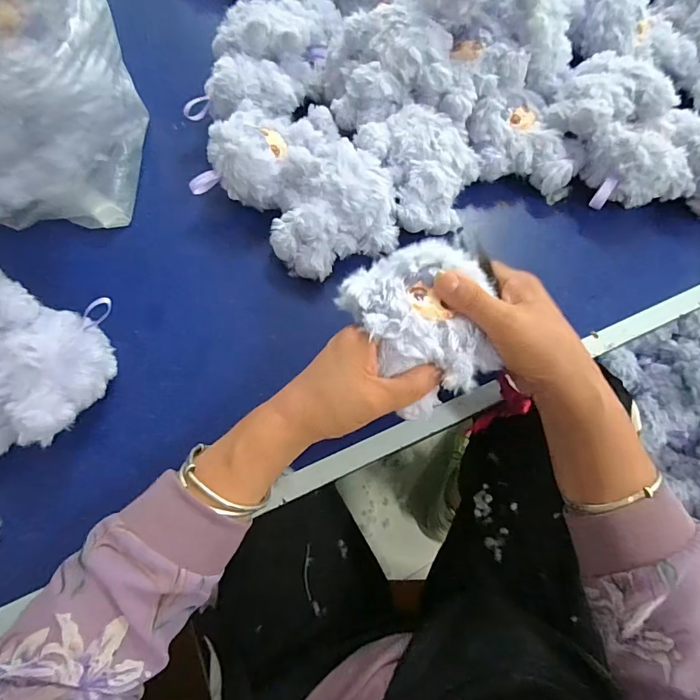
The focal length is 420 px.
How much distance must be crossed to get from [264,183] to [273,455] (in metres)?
0.26

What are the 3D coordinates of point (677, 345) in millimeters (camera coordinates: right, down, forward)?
(685, -9, 877)

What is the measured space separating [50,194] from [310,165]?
0.26 metres

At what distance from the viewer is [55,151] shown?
15.54 inches

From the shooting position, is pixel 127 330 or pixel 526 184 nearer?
pixel 127 330

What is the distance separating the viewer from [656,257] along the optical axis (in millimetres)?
434

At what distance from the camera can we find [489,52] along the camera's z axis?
0.42 m

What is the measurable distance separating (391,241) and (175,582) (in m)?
0.33

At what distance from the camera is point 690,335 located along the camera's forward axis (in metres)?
0.89

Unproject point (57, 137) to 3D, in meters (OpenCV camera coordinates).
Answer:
(-0.270, -0.196, 0.387)

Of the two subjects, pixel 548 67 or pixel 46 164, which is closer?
pixel 46 164

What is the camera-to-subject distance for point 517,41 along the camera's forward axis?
42.0 centimetres

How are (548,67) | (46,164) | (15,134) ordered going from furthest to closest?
(548,67)
(46,164)
(15,134)

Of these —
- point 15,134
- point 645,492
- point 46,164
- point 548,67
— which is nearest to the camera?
point 645,492

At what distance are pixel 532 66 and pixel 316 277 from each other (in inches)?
12.98

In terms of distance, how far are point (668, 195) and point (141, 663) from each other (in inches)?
23.47

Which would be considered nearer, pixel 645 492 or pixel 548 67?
pixel 645 492

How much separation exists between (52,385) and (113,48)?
358 millimetres

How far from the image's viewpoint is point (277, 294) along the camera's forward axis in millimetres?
408

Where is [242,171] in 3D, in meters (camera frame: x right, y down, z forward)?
(-0.102, -0.169, 0.398)

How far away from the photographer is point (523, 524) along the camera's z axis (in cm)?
43.0

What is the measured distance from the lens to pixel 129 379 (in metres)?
0.37

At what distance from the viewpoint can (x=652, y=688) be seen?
273 millimetres
